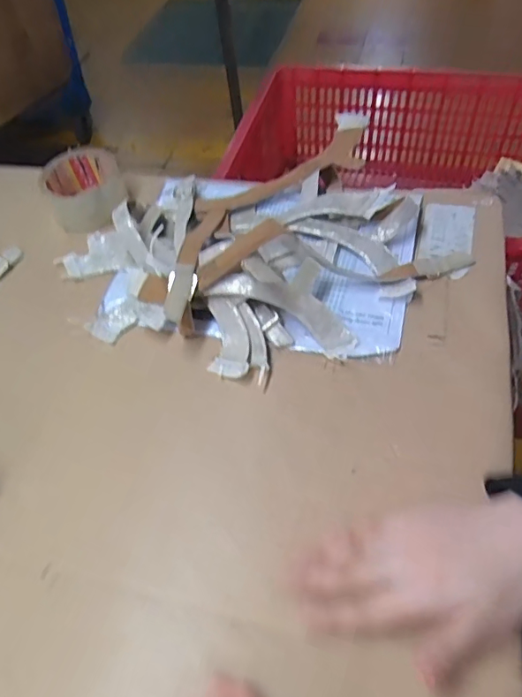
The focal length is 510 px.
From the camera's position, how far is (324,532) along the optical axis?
36.0 centimetres

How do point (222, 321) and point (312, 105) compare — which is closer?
point (222, 321)

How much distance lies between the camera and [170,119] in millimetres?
1966

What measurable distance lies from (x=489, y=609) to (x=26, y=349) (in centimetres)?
46.0

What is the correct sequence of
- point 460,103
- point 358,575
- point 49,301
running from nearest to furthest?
point 358,575 → point 49,301 → point 460,103

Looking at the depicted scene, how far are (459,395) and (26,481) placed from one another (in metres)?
0.366

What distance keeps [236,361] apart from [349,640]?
0.232 meters

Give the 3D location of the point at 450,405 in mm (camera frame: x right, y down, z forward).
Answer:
(155, 46, 418)

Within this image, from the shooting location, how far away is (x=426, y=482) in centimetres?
37.0

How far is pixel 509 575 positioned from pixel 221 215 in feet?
1.403

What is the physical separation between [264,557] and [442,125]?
0.857 metres

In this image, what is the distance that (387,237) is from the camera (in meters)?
0.513

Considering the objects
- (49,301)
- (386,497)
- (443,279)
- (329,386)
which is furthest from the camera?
(49,301)

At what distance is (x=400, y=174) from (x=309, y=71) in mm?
245

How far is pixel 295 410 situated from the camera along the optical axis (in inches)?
16.89

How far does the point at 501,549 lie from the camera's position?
30.1 cm

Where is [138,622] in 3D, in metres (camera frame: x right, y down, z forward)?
(-0.083, 0.184, 0.340)

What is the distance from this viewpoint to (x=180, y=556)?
0.365 m

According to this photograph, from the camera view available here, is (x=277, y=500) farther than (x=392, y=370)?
No

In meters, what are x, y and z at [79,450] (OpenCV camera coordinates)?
(-0.156, 0.088, 0.438)

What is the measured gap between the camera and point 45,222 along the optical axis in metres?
0.586

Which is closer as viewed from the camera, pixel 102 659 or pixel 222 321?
pixel 102 659

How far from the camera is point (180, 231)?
0.517m
